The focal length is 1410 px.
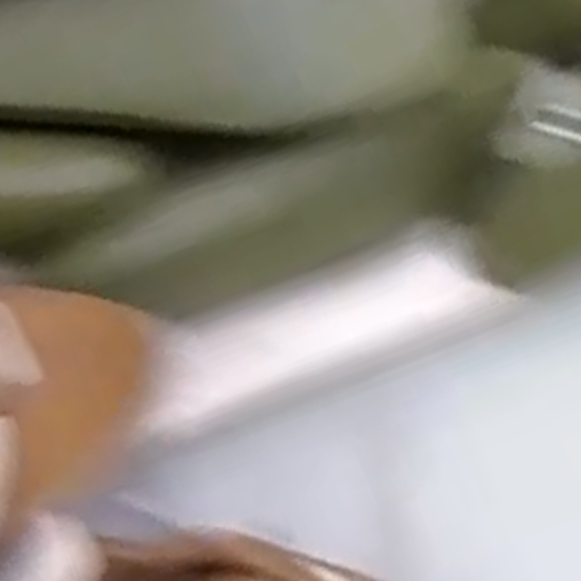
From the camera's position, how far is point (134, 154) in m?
0.613

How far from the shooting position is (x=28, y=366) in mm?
503

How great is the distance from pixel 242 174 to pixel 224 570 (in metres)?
0.181

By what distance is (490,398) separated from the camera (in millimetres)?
624

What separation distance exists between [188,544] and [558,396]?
0.193m

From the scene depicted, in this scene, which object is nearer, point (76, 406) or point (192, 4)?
point (76, 406)

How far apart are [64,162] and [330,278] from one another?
137 millimetres

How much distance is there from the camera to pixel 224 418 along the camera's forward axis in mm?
608

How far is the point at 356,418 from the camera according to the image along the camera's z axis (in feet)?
2.023

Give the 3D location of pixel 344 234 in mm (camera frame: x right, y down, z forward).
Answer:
(24, -25, 645)

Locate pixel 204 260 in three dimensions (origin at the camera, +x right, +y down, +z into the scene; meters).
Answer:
(-0.037, -0.013, 0.612)

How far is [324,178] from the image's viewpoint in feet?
2.004

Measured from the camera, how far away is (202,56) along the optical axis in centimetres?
66.4

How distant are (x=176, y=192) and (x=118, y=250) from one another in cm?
3.6

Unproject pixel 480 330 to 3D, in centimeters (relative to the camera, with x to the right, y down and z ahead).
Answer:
(8.6, 1.8, 64.9)

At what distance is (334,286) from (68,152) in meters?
0.140

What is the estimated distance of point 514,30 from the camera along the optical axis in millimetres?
681

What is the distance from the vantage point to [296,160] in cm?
60.6

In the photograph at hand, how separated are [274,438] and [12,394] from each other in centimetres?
14.7
